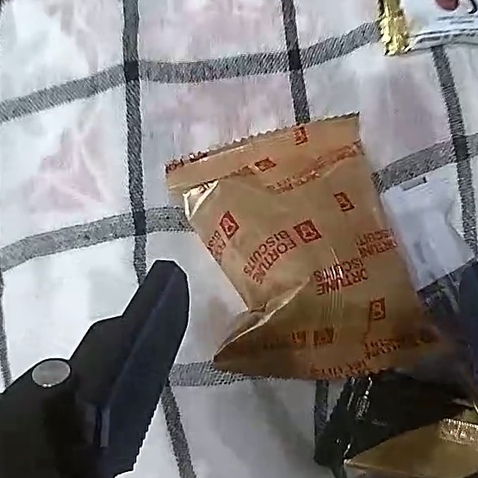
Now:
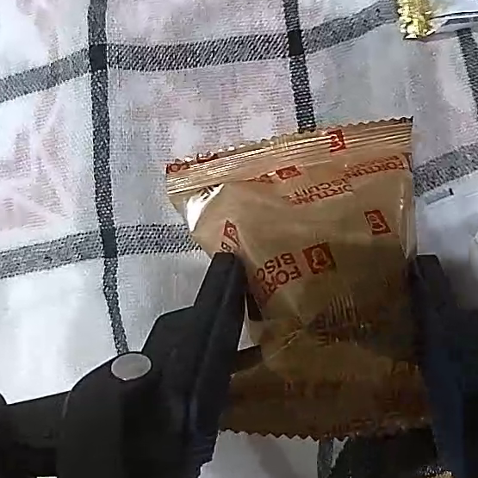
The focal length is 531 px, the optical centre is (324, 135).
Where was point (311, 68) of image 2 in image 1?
[307, 80]
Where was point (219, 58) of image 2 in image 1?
[231, 72]
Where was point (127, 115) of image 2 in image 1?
[155, 118]
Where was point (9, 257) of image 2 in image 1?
[52, 236]
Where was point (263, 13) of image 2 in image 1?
[268, 35]
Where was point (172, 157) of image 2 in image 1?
[193, 152]
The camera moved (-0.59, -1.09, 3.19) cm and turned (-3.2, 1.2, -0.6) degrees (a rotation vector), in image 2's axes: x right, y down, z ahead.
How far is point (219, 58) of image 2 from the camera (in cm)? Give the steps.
In image 1: (231, 72)
Lens distortion: small
Without the rotation = (231, 72) rotated by (3.2, -1.2, 0.6) degrees = (219, 40)
Shift in y = 40 - 58 = -18 px
Pixels from centre = 40 - 135 = -95 px
Depth = (focal length × move down - pixels from centre × move ahead) / shift = (531 × (-1.09) - (-95) × 3.19) / (-18) = (-578.79 - (-303.05)) / (-18) = -275.74 / (-18) = 15.3 cm
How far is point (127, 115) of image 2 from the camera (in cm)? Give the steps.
In image 1: (155, 118)
Lens distortion: too large to triangulate
Depth by eye ≈ 14.5 cm
